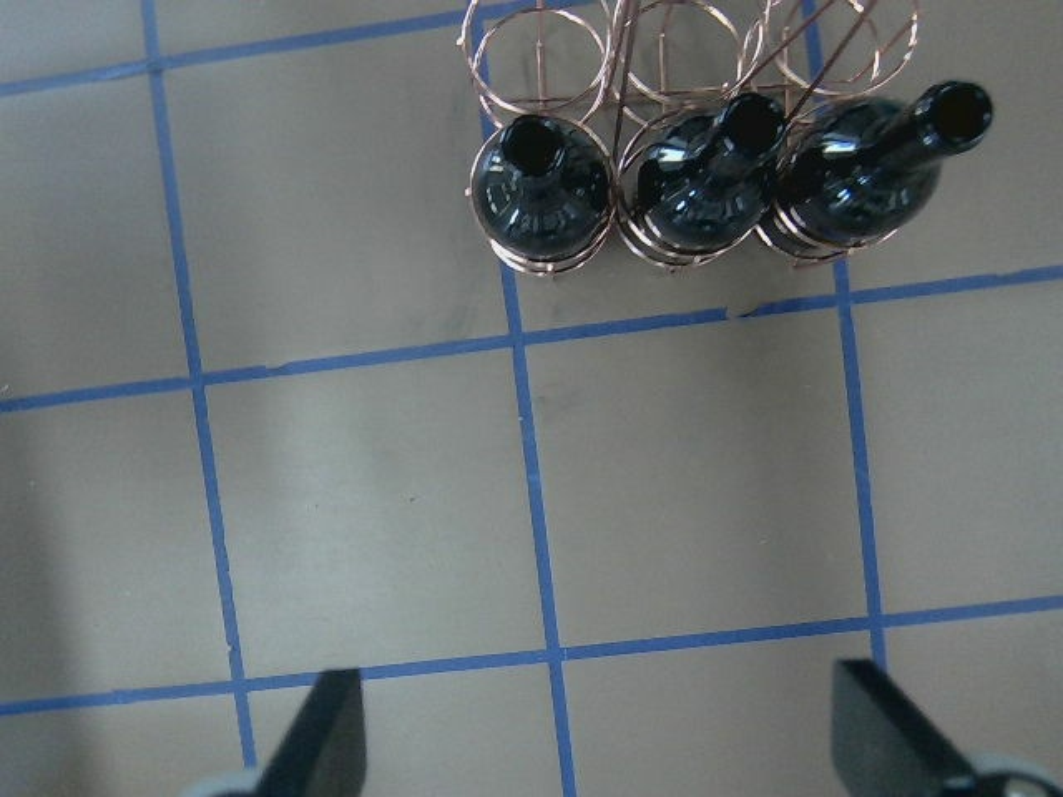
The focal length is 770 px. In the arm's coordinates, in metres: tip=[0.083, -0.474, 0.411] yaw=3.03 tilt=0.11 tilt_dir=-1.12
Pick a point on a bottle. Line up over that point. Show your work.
Bottle: at (857, 175)
Going straight down, the gripper lands at: (587, 477)
Error right in the picture ~ 0.135 m
Error up in the picture ~ 0.167 m
Picture right, in the arm's axes = (cos(yaw), sin(yaw)) = (cos(3.03), sin(3.03)) = (-0.994, 0.111)
Picture up, in the arm's axes = (-sin(yaw), cos(yaw)) = (-0.111, -0.994)
Move = error right * picture right + error up * picture up = 0.135 * (-0.994, 0.111) + 0.167 * (-0.111, -0.994) = (-0.153, -0.151) m
New position = tip + move = (0.083, -0.474) + (-0.153, -0.151) = (-0.070, -0.625) m
Length of the move = sqrt((-0.153)**2 + (-0.151)**2) = 0.215 m
Lined up before moving (within 0.02 m)? 0.215 >= 0.02, so no
